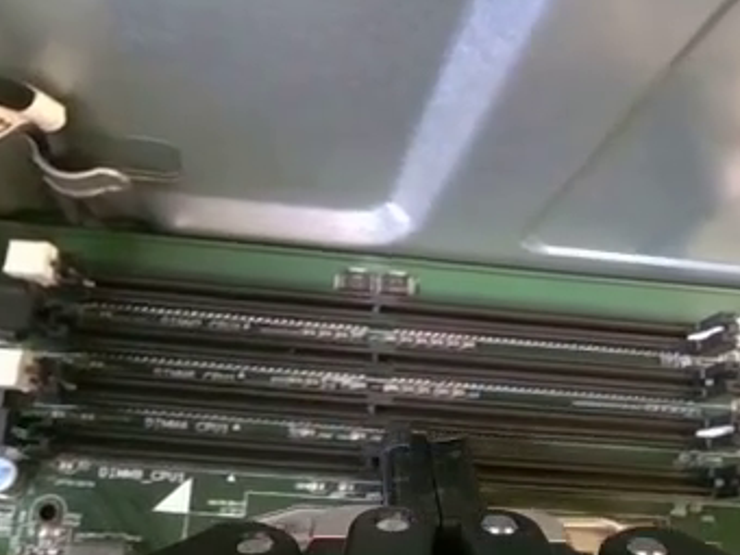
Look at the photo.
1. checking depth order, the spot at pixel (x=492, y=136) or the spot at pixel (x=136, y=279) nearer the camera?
spot at pixel (x=492, y=136)
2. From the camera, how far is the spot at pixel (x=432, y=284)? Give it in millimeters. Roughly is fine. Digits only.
185
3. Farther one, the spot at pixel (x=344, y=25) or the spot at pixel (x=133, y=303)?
spot at pixel (x=133, y=303)
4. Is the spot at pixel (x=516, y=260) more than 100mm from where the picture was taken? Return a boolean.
true
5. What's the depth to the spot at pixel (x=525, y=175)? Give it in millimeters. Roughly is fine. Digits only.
149
